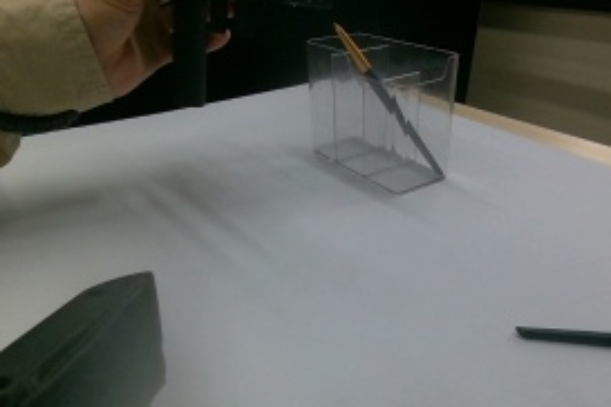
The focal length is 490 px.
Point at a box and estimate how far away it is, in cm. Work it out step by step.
Pixel: (363, 137)
Endpoints: (370, 180), (384, 39)
Apparent size = sqrt((384 - 370)**2 + (180 - 39)**2) = 142 px
Real size ~ 12.3 cm
Depth = focal length * real size / apparent size = 490 * 12.3 / 142 = 42.4 cm
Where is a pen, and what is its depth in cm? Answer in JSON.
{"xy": [359, 61], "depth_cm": 35.9}
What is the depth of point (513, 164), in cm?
43.4
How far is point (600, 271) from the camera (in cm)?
29.4
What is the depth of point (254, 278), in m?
0.297
